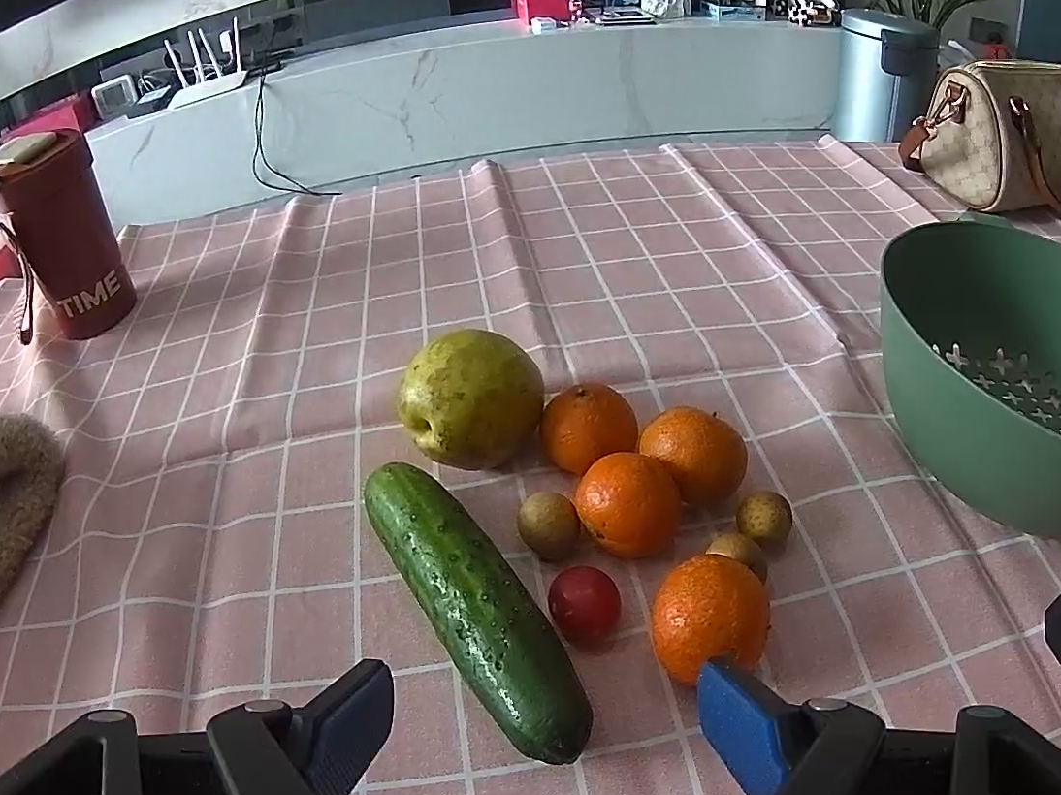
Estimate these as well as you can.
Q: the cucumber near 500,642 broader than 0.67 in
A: Yep
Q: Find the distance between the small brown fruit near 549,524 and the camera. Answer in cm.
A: 29.1 cm or so.
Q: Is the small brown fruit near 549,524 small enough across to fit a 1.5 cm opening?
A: Nope
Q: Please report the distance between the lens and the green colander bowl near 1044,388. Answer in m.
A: 0.356 m from the camera.
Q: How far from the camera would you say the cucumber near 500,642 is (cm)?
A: 24.0 cm from the camera.
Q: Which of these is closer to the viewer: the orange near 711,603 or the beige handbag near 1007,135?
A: Pretty sure it's the orange.
